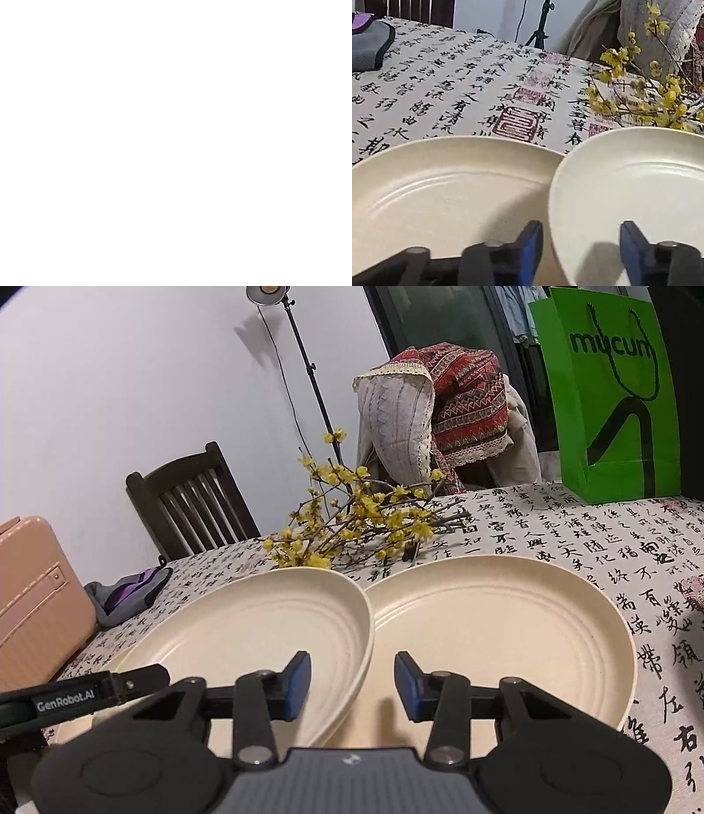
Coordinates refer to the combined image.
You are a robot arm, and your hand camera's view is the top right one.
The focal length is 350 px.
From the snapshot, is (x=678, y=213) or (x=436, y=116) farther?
(x=436, y=116)

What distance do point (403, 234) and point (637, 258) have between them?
13.1cm

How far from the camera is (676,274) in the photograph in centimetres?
7.8

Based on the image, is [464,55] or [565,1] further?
[565,1]

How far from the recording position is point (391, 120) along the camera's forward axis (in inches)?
11.38

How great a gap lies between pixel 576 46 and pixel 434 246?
0.980 m

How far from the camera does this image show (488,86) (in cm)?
37.7

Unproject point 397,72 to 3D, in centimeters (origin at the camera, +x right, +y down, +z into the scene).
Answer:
(-14.5, -7.5, 36.4)

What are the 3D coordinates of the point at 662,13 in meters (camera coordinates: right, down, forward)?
(0.314, -0.315, 0.766)

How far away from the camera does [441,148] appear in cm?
22.4

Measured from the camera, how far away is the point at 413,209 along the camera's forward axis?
19.6 centimetres

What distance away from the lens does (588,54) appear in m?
1.054

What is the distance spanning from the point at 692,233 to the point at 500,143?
13.4cm

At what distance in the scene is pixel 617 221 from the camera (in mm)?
179

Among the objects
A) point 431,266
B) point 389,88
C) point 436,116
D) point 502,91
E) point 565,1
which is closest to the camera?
point 431,266

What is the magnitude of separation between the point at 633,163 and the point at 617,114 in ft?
0.490

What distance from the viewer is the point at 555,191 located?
156 millimetres
